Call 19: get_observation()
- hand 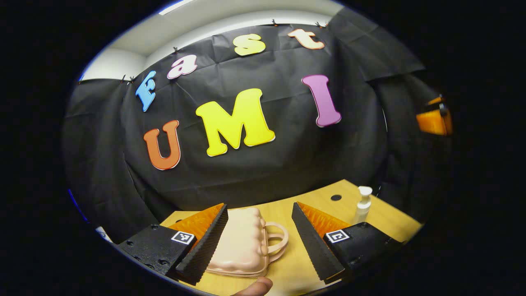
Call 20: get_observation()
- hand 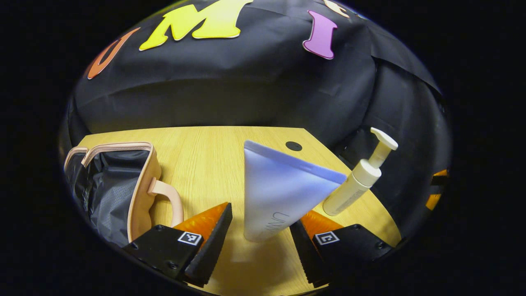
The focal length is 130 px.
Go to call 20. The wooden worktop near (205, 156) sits 26.1 centimeters from the camera.
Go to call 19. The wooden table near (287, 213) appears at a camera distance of 46.0 centimeters.
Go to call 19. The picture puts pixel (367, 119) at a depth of 51.9 centimeters.
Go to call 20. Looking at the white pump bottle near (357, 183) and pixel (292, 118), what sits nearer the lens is the white pump bottle near (357, 183).
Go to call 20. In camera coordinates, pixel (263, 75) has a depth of 32.0 centimeters.
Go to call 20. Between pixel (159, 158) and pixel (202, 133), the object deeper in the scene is pixel (202, 133).
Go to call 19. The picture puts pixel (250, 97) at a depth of 53.6 centimeters.
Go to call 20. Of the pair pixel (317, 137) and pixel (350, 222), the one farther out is pixel (317, 137).
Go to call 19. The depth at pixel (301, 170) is 56.9 centimeters.
